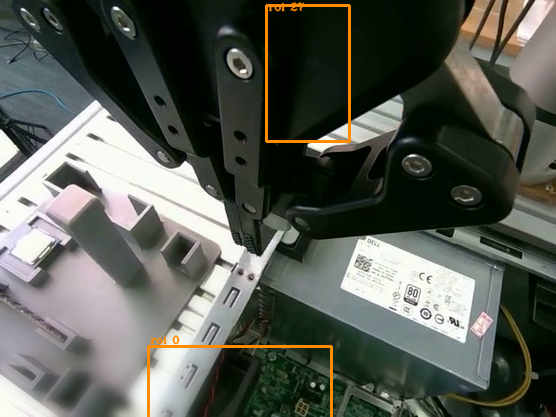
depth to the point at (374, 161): 3.8 inches
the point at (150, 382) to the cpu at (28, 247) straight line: 7.7 inches
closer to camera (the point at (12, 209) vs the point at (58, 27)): The point at (58, 27)
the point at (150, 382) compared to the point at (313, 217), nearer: The point at (313, 217)
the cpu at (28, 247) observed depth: 14.2 inches
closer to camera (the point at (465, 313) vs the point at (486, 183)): The point at (486, 183)
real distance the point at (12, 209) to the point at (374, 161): 18.2 inches
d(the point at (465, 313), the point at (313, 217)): 6.0 inches
